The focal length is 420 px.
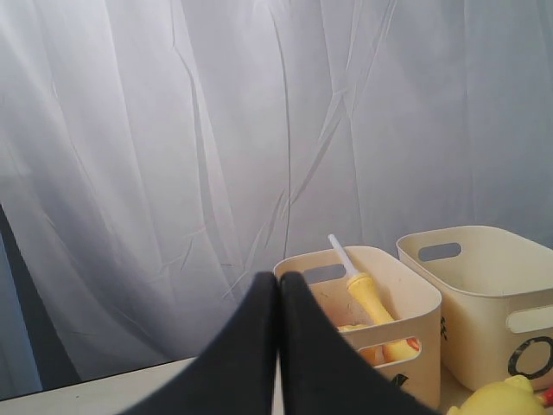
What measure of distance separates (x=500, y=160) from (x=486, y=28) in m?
0.27

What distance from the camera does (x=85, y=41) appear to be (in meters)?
0.74

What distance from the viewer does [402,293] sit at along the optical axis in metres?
0.61

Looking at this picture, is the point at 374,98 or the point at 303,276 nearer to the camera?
the point at 303,276

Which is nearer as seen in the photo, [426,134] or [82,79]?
[82,79]

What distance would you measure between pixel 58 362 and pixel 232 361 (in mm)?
1122

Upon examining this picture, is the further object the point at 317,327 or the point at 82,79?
the point at 82,79

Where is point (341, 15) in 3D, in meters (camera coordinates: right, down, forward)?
(0.124, -0.324, 0.803)

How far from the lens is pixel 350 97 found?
0.83 meters

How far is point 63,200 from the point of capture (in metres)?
0.83

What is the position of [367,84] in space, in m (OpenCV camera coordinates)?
(0.180, -0.203, 0.834)

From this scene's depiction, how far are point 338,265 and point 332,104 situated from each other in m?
0.31

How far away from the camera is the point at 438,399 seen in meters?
0.52

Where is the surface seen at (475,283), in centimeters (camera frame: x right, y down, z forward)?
(34.5, 16.4, 74.2)

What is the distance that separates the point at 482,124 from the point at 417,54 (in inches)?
7.93

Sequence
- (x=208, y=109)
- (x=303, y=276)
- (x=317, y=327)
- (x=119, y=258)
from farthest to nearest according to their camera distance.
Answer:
(x=119, y=258), (x=208, y=109), (x=303, y=276), (x=317, y=327)

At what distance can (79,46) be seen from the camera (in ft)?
2.44

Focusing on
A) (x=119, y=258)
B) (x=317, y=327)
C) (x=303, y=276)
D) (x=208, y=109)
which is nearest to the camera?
(x=317, y=327)

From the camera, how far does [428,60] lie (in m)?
0.84

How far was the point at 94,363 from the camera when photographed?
1002 millimetres

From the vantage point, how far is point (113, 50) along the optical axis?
75.2 cm

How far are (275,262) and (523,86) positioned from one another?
0.62m

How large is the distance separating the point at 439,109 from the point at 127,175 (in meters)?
0.63
